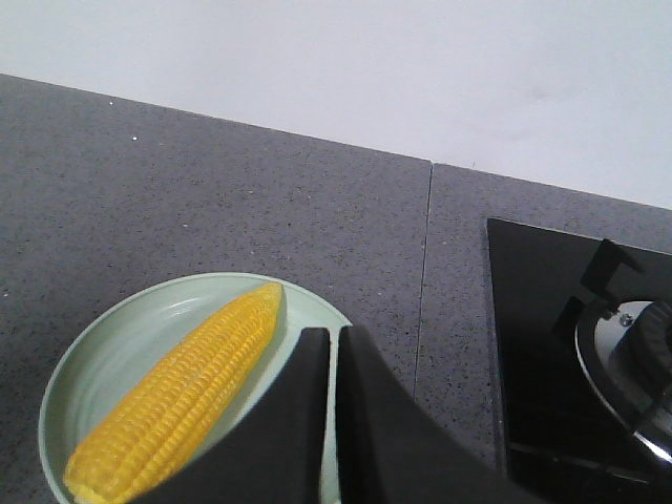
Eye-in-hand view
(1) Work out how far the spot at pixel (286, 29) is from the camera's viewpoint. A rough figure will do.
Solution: approximately 22 in
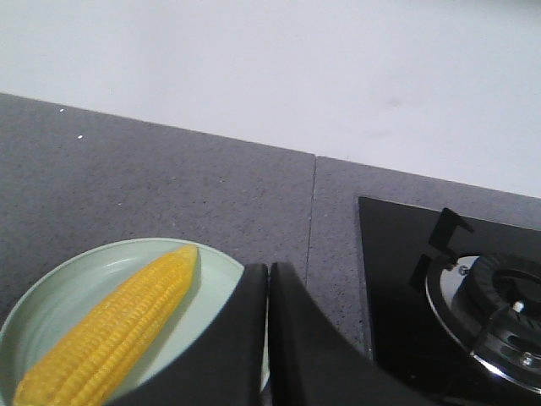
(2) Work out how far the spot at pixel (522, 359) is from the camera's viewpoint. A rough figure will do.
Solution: approximately 14 in
